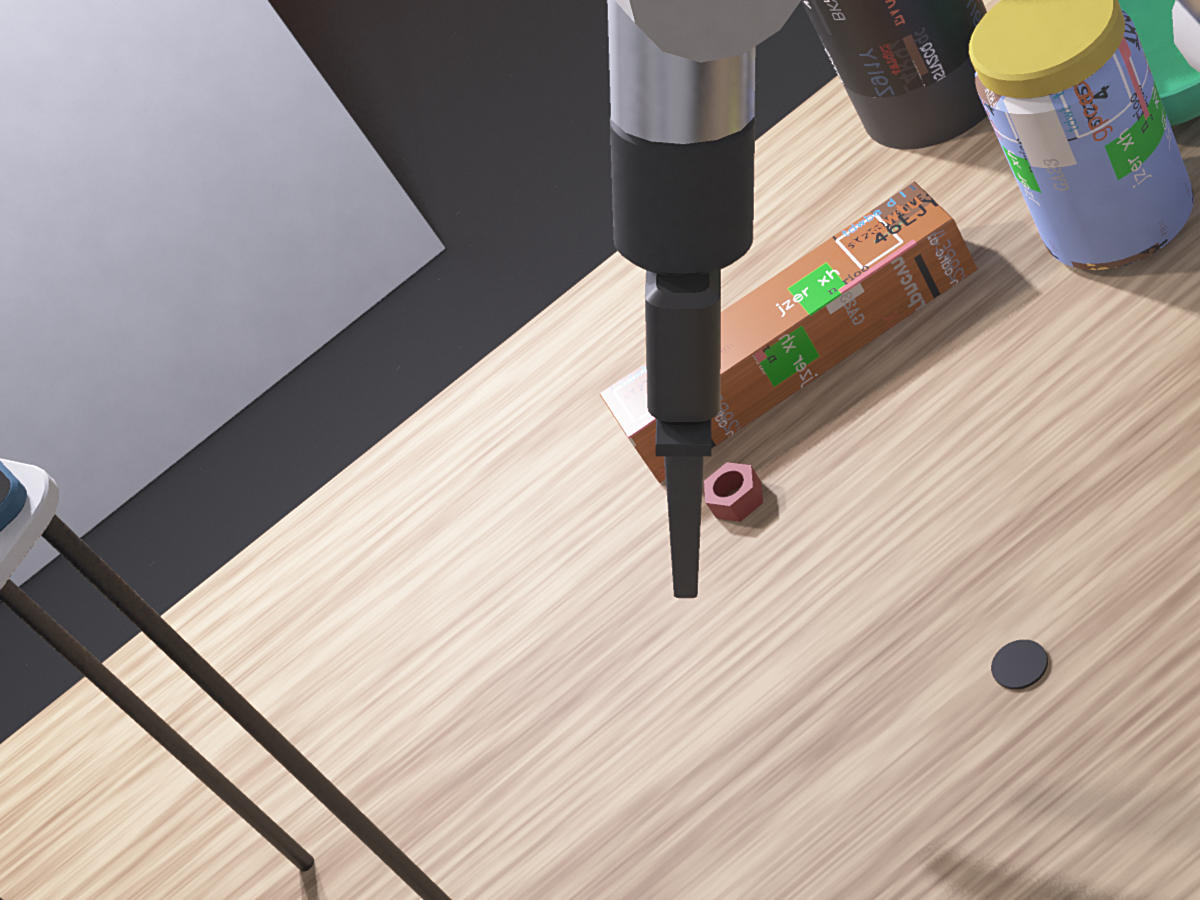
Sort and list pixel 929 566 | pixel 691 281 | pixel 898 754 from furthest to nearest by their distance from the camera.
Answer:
pixel 929 566
pixel 898 754
pixel 691 281

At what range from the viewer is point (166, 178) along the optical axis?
2164 mm

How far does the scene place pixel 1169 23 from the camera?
1.08 meters

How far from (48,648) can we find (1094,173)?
5.152ft

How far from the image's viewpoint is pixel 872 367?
103.3 centimetres

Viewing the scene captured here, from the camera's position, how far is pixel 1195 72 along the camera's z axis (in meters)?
1.06

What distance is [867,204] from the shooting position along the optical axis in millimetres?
1117

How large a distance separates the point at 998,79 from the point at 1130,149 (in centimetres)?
7.4

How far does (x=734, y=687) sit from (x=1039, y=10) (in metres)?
0.35

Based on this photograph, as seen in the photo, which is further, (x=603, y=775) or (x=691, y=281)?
(x=603, y=775)

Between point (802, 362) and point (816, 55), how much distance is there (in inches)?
51.80

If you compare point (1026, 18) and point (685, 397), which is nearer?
point (685, 397)

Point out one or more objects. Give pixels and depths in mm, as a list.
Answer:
- coin (1019, 664): 872 mm
- nut (729, 483): 1018 mm

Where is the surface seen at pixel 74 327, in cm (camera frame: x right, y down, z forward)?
(-57.2, -13.3, 219.9)

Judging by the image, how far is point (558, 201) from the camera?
7.641ft

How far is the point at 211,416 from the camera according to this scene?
7.647ft

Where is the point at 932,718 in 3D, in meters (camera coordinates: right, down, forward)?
(0.144, 0.117, 0.877)

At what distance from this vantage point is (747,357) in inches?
40.24
